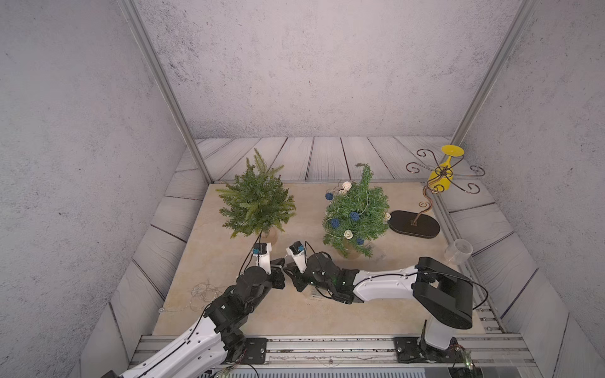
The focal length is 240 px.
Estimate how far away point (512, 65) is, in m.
0.797
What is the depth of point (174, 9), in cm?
73.1
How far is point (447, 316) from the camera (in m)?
0.459
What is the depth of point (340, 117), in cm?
101.0
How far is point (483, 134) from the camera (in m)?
0.927
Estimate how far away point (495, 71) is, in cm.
84.1
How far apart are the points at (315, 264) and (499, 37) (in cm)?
95.2
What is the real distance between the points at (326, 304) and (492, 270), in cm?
63.8
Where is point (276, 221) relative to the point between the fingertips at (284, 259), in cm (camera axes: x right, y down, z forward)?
-3.1, -12.4, 2.5
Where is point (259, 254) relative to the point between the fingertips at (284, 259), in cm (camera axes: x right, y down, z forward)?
-5.9, -4.4, -11.8
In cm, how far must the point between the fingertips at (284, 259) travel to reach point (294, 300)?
17.5
